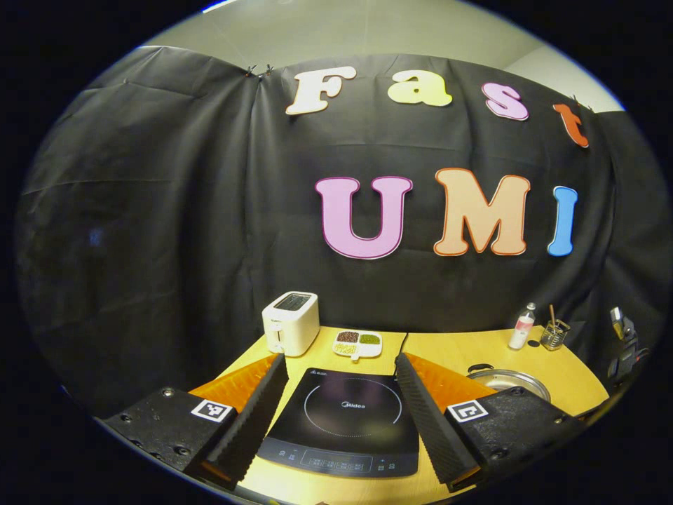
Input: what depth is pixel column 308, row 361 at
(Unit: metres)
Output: about 0.553 metres
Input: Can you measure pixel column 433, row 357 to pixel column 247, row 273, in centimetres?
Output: about 69.5 centimetres
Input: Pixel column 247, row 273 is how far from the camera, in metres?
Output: about 0.757 metres
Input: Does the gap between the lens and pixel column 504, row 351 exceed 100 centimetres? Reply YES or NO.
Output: NO
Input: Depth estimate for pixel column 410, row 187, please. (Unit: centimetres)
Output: about 60.5 centimetres
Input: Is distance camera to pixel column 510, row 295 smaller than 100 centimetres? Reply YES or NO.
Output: YES
